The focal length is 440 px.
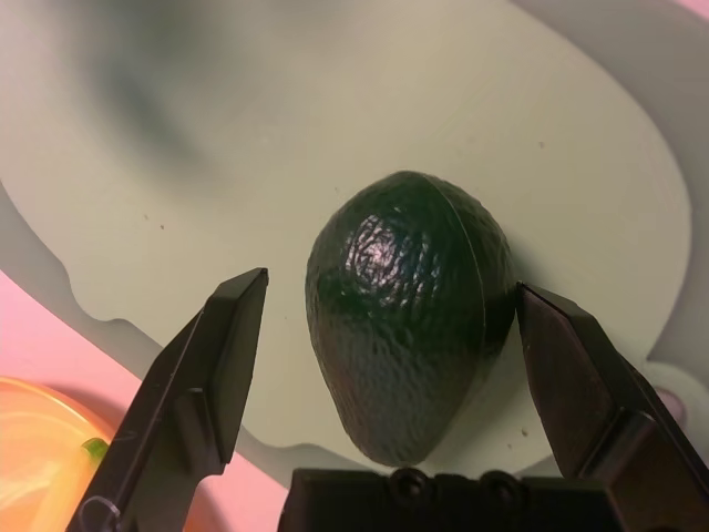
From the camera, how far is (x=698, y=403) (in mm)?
133

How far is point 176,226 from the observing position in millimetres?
184

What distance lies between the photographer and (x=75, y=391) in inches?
8.48

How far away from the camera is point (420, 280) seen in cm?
10.2

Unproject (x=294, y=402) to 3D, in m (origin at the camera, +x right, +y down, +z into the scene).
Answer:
(-0.023, 0.055, 0.175)

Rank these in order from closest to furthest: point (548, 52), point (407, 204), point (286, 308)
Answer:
point (407, 204)
point (548, 52)
point (286, 308)

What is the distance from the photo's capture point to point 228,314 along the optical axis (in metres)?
0.10

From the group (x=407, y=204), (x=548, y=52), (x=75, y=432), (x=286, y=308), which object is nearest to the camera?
(x=407, y=204)

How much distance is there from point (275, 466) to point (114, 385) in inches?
3.49

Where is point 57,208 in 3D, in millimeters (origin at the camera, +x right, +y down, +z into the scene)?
(-138, -27, 203)

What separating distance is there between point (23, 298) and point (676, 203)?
280 mm

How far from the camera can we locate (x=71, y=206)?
0.20 metres

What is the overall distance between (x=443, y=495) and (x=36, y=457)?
0.25 meters

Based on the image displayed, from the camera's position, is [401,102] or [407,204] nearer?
[407,204]

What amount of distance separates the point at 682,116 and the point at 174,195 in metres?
0.18

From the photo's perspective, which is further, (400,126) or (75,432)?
(75,432)

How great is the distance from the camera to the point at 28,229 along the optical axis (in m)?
0.21

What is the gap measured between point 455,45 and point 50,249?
20.1 cm

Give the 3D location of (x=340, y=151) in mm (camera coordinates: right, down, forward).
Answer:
(-4, -43, 160)

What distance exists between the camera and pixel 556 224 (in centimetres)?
14.0

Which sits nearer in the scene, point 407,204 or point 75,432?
point 407,204

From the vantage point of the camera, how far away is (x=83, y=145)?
0.640 feet

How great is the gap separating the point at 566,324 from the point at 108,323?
0.19 meters
